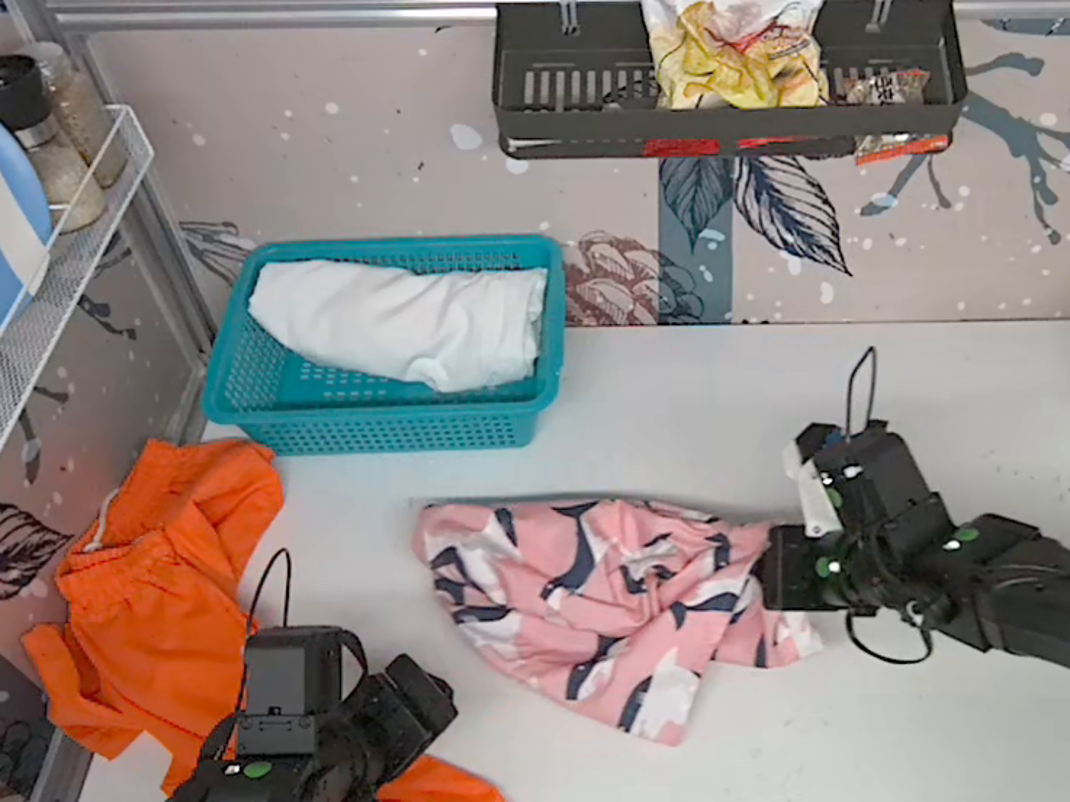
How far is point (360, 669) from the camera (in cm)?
73.6
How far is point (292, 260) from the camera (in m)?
1.189
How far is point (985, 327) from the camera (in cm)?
126.7
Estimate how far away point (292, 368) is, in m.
1.197
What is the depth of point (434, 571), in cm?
98.6
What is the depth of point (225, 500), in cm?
104.1
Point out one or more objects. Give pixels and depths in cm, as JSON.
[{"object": "white shorts", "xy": [462, 330], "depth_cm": 115.1}, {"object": "red Chuba chips bag", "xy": [735, 12], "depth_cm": 86.2}, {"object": "clear spice jar", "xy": [79, 156], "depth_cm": 86.6}, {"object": "dark lid spice jar", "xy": [13, 83], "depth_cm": 80.6}]
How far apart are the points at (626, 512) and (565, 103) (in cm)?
37.2
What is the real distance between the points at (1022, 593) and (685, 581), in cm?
36.3
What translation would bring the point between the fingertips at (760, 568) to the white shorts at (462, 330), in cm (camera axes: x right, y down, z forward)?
-30.1, -22.6, 23.5
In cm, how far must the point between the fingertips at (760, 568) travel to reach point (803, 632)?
6.6
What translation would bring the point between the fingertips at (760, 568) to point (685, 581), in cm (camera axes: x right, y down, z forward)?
-6.4, 1.3, 1.0
